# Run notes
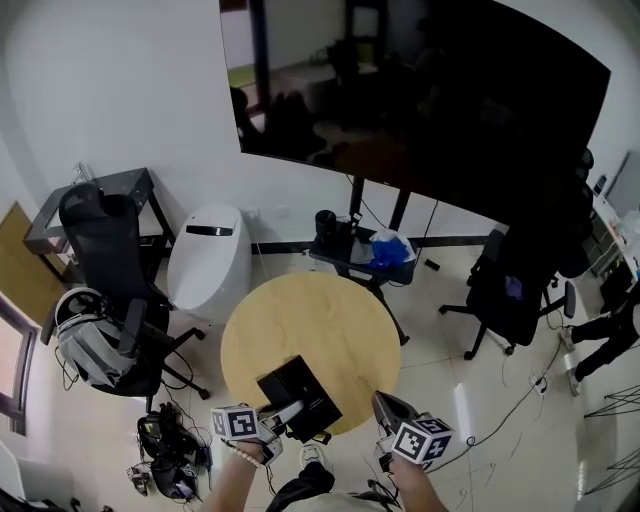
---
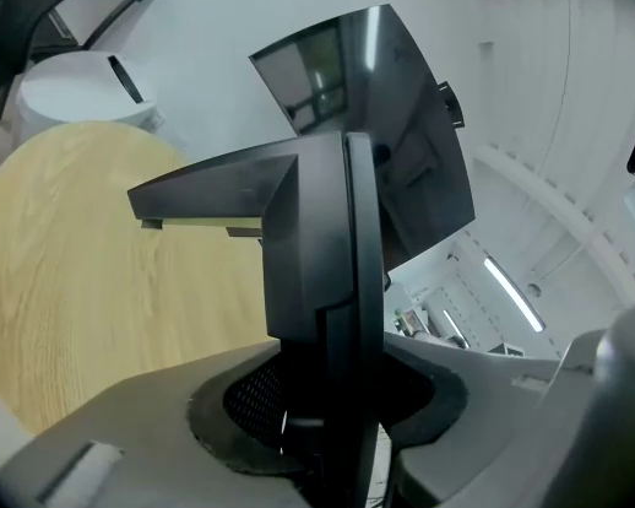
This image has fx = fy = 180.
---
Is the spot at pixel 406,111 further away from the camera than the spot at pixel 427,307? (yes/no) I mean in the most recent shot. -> no
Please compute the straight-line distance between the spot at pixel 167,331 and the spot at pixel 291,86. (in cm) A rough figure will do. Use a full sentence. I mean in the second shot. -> The 3D distance between the spot at pixel 167,331 and the spot at pixel 291,86 comes to 81 cm.
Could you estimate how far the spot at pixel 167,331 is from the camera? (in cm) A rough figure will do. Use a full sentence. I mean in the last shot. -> The range from the camera to the spot at pixel 167,331 is 18 cm.
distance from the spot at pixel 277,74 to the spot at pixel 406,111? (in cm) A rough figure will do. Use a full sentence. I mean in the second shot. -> The spot at pixel 277,74 and the spot at pixel 406,111 sit about 54 cm from each other.
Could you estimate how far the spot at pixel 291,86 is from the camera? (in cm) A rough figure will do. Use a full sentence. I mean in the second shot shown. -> The z-distance from the camera to the spot at pixel 291,86 is 53 cm.
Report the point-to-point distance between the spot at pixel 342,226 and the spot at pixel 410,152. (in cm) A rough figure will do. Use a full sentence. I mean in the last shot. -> The distance of the spot at pixel 342,226 from the spot at pixel 410,152 is about 83 cm.
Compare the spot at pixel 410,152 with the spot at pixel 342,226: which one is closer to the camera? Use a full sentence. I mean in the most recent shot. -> Of the spot at pixel 410,152 and the spot at pixel 342,226, the lower depth value goes to the spot at pixel 342,226.
